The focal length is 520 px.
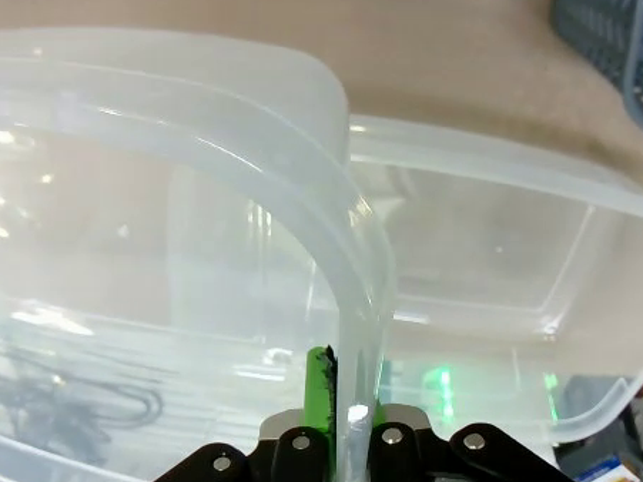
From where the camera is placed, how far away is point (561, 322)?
41.7 centimetres

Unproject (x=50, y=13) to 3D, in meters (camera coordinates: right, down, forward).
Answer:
(-0.179, -0.152, 0.288)

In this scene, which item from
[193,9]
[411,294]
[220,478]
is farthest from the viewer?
[411,294]

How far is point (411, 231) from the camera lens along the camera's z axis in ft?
1.221

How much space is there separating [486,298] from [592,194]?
183 millimetres

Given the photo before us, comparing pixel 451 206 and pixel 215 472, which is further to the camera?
pixel 451 206

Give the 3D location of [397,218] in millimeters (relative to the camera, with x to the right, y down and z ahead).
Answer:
(54, -16, 366)

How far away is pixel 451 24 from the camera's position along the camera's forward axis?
0.945ft

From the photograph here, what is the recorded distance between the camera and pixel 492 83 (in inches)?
12.10

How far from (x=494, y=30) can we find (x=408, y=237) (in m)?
0.159

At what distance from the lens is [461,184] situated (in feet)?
1.145

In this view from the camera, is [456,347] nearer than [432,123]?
No

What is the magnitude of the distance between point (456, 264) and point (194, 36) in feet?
0.814

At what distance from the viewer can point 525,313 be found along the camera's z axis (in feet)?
1.351

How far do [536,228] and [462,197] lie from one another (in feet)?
0.217

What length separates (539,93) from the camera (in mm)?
308

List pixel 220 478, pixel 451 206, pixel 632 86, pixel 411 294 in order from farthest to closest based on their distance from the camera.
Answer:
pixel 411 294 > pixel 451 206 > pixel 632 86 > pixel 220 478

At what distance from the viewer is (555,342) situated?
43.1 cm

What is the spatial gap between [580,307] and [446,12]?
0.272m

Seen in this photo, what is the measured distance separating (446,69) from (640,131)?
15.2 cm

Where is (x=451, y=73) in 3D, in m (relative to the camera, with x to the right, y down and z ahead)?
(0.080, -0.105, 0.306)

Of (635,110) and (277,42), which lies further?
(277,42)

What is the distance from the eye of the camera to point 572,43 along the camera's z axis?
0.826 feet
